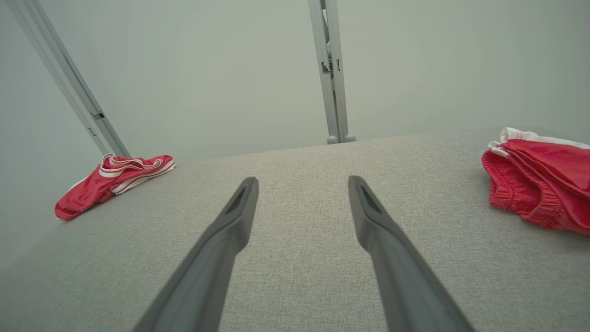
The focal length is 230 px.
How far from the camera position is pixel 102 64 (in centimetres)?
88.7

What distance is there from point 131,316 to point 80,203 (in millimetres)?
382

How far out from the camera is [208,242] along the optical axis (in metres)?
0.073

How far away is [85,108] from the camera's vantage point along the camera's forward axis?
0.907 m

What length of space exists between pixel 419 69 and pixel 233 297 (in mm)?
775

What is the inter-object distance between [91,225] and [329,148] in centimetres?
51.0

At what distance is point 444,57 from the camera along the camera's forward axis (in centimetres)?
66.0

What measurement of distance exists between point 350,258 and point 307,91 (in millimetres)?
662

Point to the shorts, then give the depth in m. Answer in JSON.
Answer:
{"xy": [544, 184], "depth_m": 0.223}

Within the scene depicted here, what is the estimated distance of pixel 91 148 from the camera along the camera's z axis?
35.28 inches

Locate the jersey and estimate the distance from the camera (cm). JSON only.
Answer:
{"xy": [101, 184], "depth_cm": 50.3}

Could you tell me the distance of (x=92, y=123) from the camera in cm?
92.3

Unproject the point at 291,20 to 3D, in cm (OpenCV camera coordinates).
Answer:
(-0.9, -45.1, 70.0)

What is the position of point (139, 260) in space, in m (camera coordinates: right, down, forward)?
(-0.222, 0.138, 0.322)

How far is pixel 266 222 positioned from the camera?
0.329m

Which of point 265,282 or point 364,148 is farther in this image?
point 364,148

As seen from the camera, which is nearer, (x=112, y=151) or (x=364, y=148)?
(x=364, y=148)

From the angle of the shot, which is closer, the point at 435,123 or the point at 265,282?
the point at 265,282

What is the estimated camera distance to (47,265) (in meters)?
0.362
